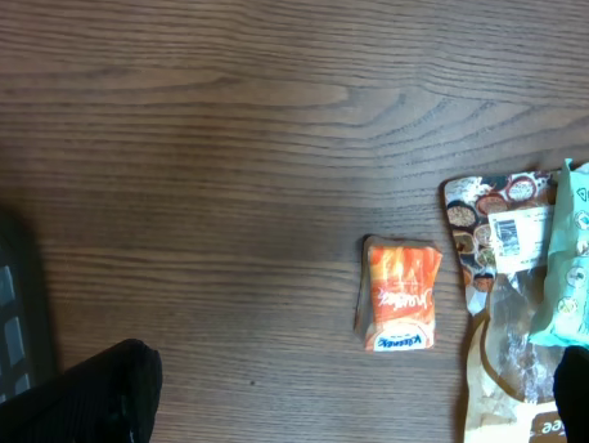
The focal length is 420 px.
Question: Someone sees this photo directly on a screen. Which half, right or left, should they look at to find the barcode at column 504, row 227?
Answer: Right.

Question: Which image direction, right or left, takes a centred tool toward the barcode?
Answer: Right.

